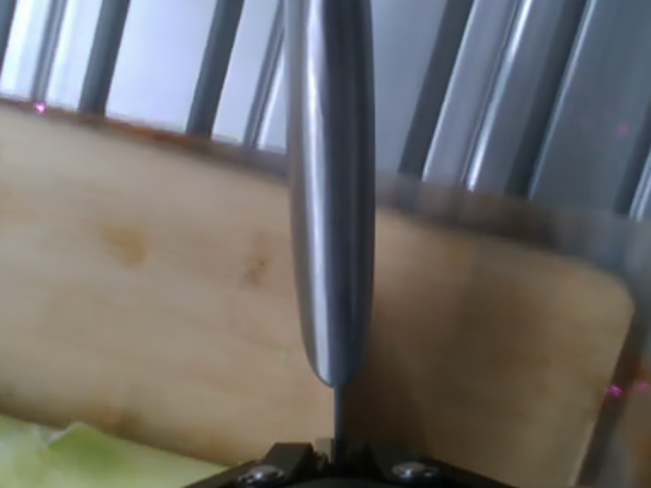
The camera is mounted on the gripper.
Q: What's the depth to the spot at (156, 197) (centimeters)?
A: about 27.4 centimetres
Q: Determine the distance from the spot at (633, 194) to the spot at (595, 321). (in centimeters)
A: about 5.1 centimetres
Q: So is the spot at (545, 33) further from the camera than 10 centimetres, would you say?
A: yes
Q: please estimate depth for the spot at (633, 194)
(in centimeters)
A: about 28.4 centimetres
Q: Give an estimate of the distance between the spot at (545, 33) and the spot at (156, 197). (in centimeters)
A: about 15.2 centimetres
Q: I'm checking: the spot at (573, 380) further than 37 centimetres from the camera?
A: no
